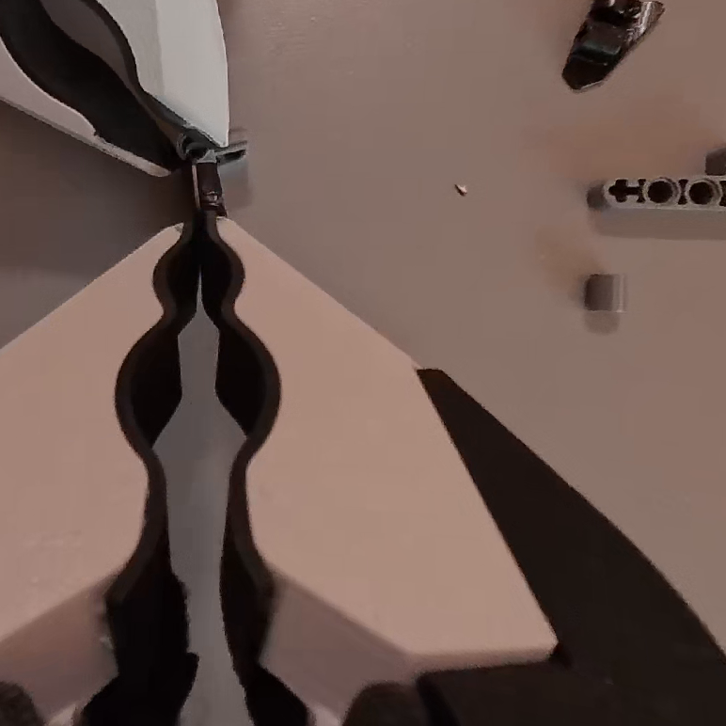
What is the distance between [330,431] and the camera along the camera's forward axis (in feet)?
0.289

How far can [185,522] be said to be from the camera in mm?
171

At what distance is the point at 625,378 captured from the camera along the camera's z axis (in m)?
0.181

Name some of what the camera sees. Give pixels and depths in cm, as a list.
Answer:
- grey bush [605, 292]: 17.2 cm
- grey L-beam [683, 187]: 17.2 cm
- thin black pin [210, 187]: 15.6 cm

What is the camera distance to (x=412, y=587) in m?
0.074

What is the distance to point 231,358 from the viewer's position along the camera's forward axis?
0.104 m

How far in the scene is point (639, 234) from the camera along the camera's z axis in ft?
0.588

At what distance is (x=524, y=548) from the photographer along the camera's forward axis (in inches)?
3.14

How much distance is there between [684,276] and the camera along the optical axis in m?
0.181
